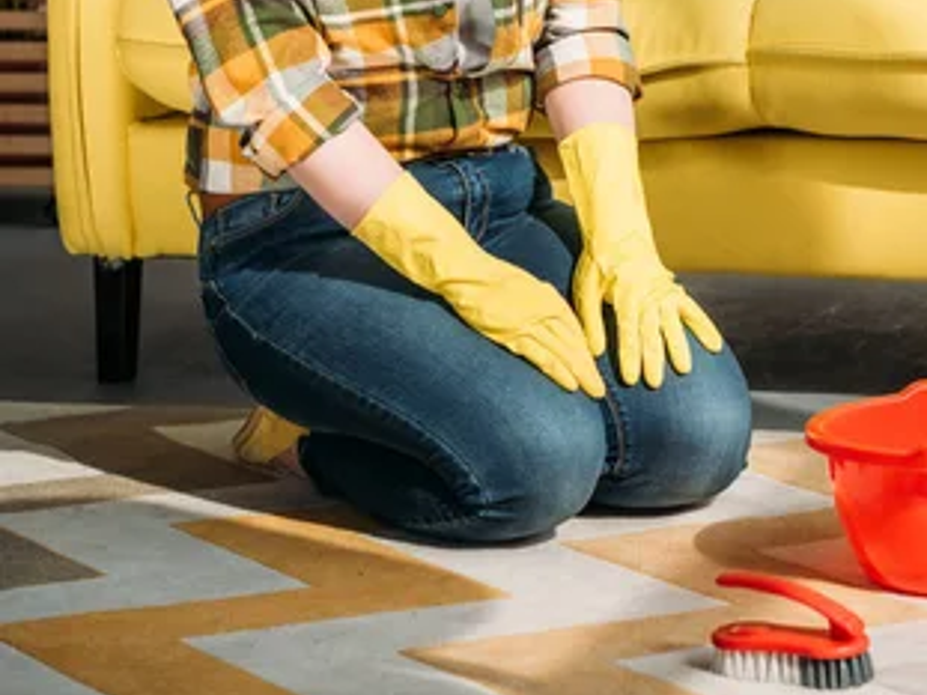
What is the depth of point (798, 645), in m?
3.438
